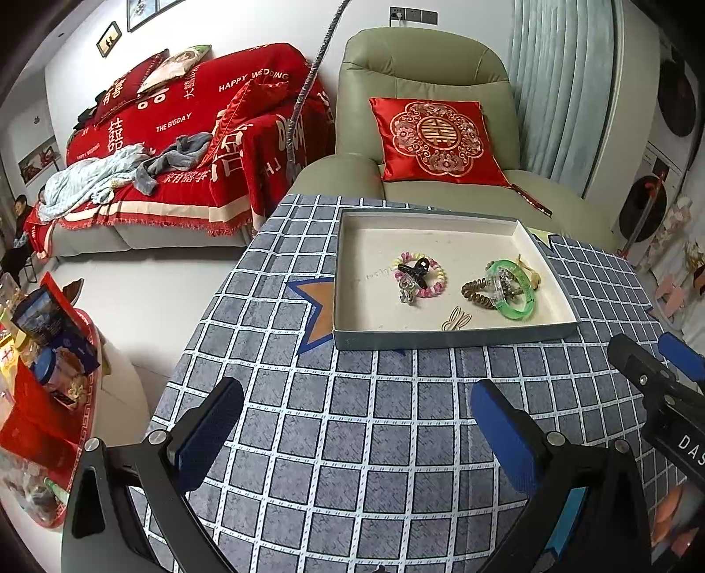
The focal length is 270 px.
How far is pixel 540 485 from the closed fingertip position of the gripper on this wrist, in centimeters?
9.8

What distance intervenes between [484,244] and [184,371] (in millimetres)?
439

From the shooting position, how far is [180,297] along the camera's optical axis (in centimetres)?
104.9

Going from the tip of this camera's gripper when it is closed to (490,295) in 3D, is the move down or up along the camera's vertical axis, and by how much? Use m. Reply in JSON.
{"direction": "up", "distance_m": 0.042}

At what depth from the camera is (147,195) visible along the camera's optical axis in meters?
0.833

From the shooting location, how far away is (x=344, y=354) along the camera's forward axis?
0.267m

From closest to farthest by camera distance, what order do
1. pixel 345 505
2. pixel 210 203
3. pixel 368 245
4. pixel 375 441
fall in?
pixel 345 505 < pixel 375 441 < pixel 368 245 < pixel 210 203

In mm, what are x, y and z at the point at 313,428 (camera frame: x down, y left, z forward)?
(111, 37, 218)

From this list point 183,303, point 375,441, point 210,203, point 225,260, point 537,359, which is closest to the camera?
point 375,441

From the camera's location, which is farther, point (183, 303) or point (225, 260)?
point (225, 260)

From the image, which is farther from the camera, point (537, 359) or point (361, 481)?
point (537, 359)

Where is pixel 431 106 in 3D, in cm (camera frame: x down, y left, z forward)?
(-67.2, -25.9, 73.3)

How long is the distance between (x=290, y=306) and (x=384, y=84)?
988mm

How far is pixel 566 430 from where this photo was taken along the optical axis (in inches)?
7.68

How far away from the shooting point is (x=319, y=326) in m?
0.289

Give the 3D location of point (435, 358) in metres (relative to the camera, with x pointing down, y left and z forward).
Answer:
(0.058, -0.080, 0.262)

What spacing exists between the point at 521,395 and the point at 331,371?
0.642 feet

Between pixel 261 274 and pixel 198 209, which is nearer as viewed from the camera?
pixel 261 274

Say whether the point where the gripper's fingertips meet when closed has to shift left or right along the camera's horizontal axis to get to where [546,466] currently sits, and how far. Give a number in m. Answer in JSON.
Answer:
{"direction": "right", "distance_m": 0.056}

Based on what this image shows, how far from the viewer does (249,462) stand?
0.195 meters

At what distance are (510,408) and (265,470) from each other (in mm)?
203

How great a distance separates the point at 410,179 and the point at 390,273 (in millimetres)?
540

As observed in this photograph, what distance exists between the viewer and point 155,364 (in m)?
0.837

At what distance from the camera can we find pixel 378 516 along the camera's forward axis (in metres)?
0.166

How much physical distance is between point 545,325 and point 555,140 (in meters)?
1.013

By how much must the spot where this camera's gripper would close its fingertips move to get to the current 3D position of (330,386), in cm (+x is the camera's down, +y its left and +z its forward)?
(4.4, 2.3, 11.4)

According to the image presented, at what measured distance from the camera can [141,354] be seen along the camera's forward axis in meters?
0.858
